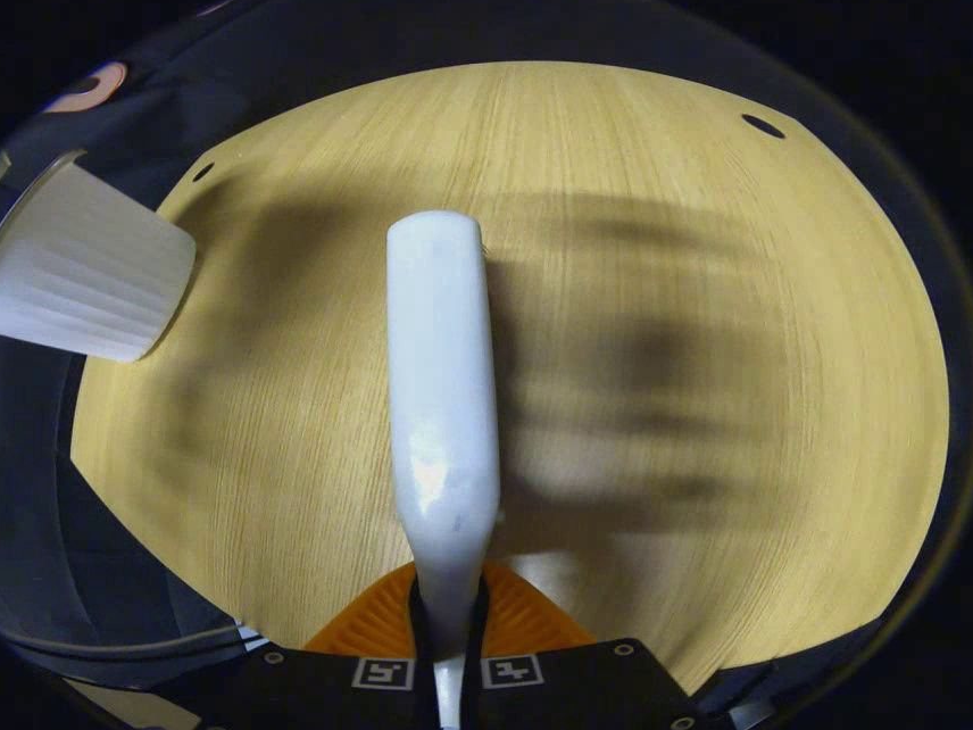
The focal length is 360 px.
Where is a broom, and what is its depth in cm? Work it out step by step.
Position in the image: (442, 383)
Opposite edges: (394, 483), (499, 477)
Size in pixels = √((499 - 394)² + (483 - 477)²) = 105 px
Actual size ≈ 3.0 cm
Depth = focal length × actual size / size in pixels = 360 × 3.0 / 105 = 10.3 cm
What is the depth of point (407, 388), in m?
0.102
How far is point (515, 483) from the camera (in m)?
0.153
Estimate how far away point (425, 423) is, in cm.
10.0
